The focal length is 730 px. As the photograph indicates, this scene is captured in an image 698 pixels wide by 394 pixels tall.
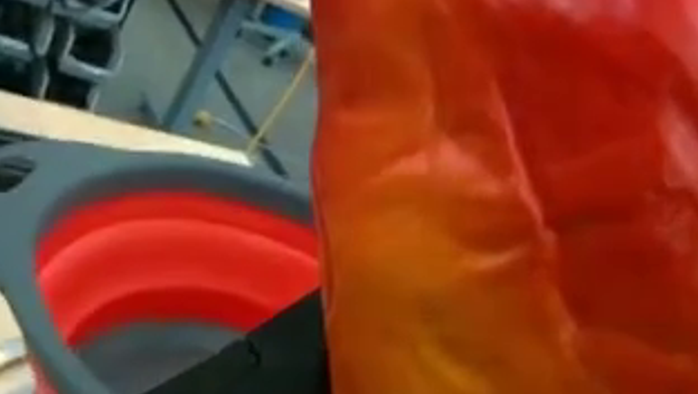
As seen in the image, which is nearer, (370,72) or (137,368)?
(370,72)

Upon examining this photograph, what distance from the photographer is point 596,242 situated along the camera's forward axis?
6.3cm

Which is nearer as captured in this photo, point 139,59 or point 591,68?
point 591,68

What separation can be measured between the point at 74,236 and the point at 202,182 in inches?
2.64

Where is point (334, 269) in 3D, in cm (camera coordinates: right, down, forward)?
(-0.1, 0.7, 7.3)

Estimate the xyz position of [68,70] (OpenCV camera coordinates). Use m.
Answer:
(-0.793, -0.371, 2.252)

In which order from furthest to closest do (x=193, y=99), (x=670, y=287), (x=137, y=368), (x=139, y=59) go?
(x=139, y=59) → (x=193, y=99) → (x=137, y=368) → (x=670, y=287)

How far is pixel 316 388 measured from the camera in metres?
0.070

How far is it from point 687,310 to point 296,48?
4.476 m

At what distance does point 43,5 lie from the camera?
212.4 cm

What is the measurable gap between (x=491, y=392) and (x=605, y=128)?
0.086 feet

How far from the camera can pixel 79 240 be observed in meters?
0.298

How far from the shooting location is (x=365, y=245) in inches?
2.78

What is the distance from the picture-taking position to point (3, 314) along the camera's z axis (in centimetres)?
53.7

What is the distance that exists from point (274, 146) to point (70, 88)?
1136 mm

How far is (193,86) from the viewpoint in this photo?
274.0cm

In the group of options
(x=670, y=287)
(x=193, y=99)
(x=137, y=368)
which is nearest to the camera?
(x=670, y=287)

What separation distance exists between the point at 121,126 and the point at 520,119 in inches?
32.67

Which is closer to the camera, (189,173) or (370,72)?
(370,72)

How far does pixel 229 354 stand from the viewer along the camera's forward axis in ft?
0.243

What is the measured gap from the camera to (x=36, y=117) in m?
0.755

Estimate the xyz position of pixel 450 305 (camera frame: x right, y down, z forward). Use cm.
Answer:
(0.9, 1.0, 6.5)

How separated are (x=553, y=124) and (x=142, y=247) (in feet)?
0.937
